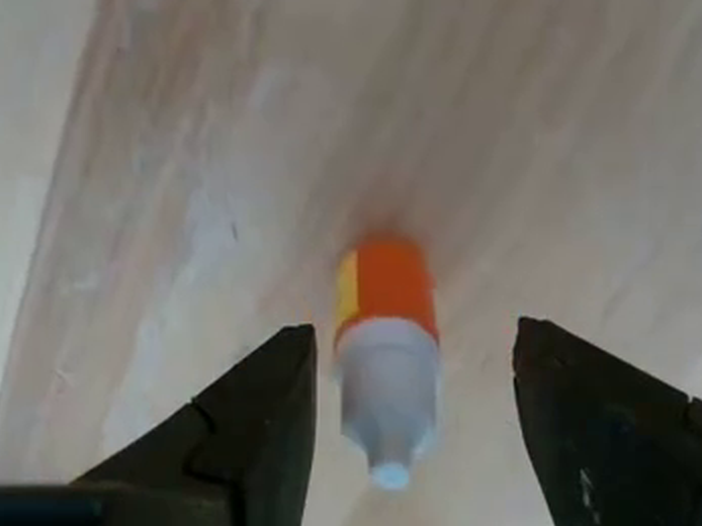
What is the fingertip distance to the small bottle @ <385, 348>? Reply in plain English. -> The small bottle @ <385, 348> lies roughly 5 mm from the fingertips.
